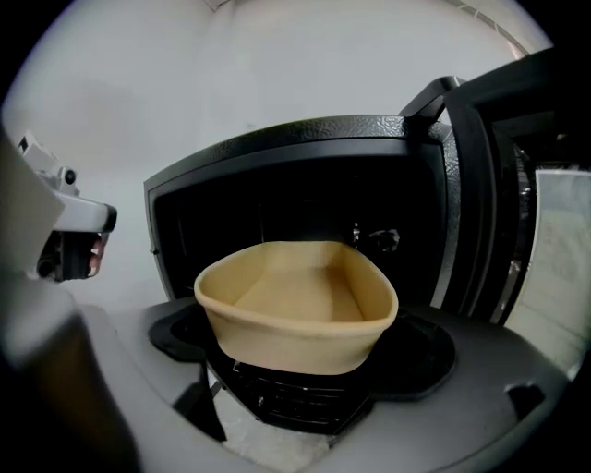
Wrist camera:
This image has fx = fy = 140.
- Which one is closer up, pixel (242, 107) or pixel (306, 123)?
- I'd say pixel (306, 123).
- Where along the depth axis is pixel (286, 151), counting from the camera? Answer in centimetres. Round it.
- About 10 cm from the camera.
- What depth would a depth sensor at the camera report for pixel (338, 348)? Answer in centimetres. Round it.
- About 5 cm.
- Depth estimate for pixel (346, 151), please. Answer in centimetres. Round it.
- 9 cm, roughly.
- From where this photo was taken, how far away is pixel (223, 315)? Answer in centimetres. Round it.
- The depth is 6 cm.
